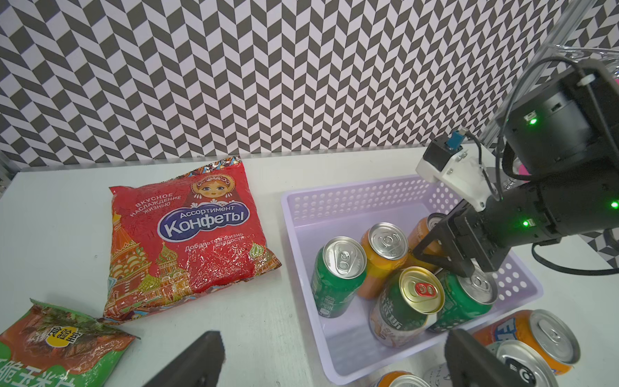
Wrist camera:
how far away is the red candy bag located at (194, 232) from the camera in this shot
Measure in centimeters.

Approximately 34.9 centimeters

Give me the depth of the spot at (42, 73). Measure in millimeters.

Approximately 392 millimeters

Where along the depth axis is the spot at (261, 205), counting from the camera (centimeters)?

Approximately 47.0 centimeters

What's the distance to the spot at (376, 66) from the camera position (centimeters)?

Approximately 52.2 centimeters

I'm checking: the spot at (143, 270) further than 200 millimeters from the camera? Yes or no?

Yes

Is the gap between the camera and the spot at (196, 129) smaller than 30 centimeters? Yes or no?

No

